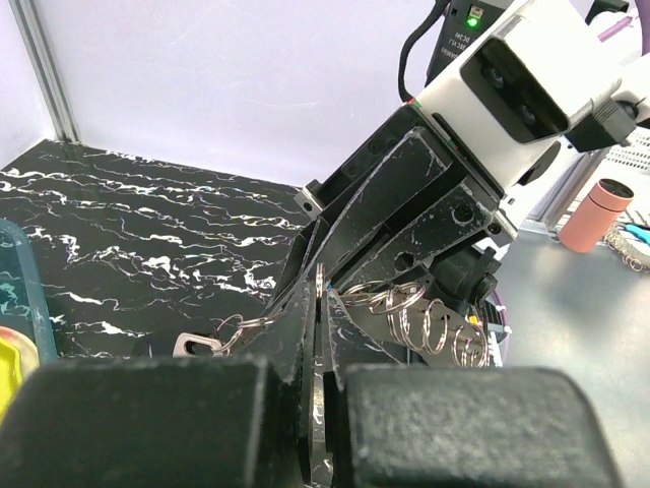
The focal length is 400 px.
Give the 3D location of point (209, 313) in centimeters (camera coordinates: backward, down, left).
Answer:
(-54.6, 9.1, 16.1)

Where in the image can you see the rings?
(427,318)

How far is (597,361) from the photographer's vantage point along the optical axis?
582 mm

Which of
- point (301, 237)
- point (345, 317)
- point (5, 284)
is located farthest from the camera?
point (5, 284)

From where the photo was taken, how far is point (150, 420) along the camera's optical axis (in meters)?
0.03

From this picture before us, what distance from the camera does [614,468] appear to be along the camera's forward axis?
31 millimetres

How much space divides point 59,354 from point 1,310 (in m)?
0.11

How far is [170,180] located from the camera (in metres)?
0.75

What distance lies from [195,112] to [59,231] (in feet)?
1.06

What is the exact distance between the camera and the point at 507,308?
2.080 ft

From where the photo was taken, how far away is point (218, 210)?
0.70 meters

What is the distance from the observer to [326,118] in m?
0.74

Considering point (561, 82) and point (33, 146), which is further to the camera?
point (33, 146)

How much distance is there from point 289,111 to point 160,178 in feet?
0.90

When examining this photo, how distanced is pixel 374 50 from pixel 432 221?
0.58m

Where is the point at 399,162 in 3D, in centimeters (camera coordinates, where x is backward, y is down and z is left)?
(-16.3, -3.5, -3.0)

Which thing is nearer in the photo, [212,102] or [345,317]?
[345,317]

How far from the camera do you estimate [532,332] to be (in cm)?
60.4
